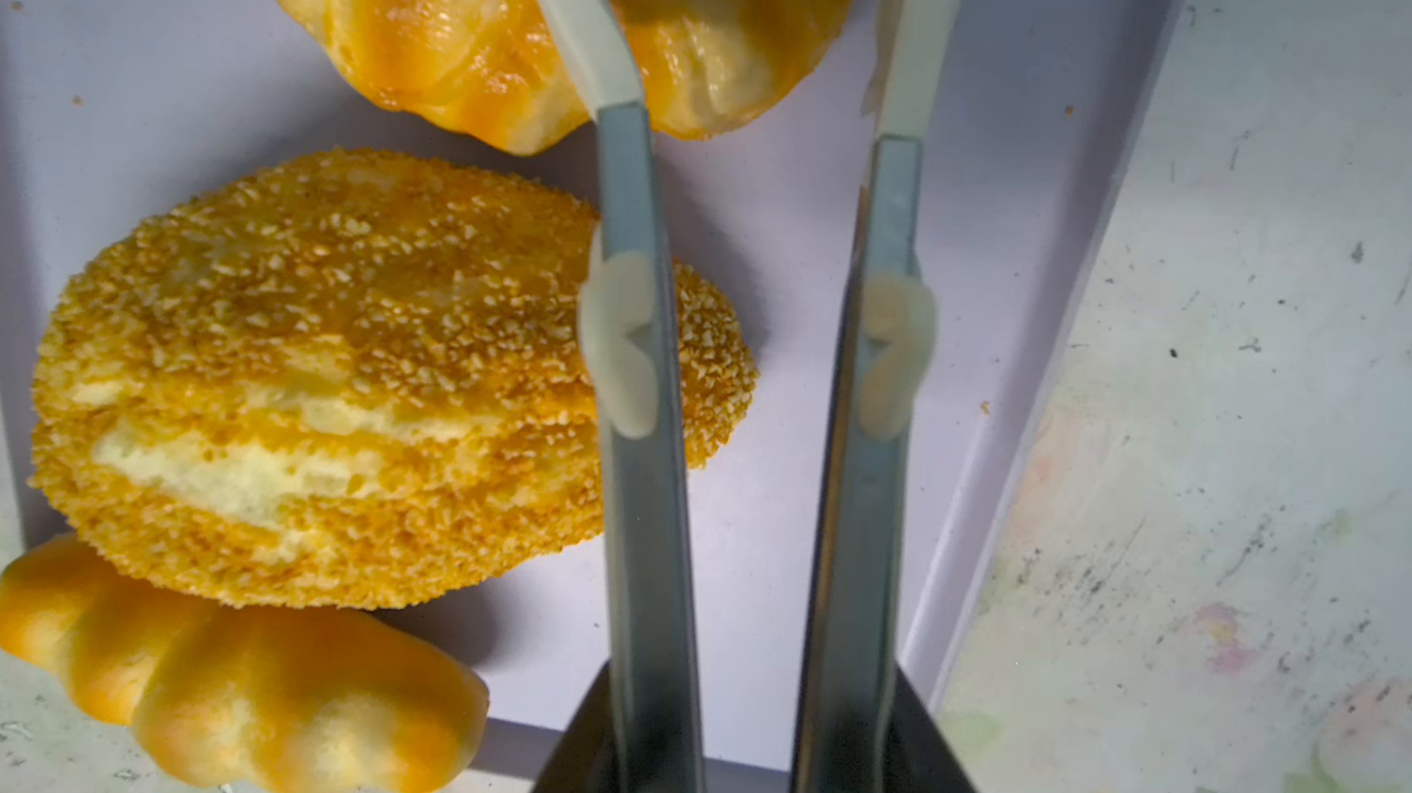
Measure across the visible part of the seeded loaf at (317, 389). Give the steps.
Physical size ≈ 9.5 cm
Opposite edges: (317, 155), (317, 605)
Size in pixels = 605 - 155 = 450 px
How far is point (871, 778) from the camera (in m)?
0.07
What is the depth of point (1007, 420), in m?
0.18
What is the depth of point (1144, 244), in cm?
16.5
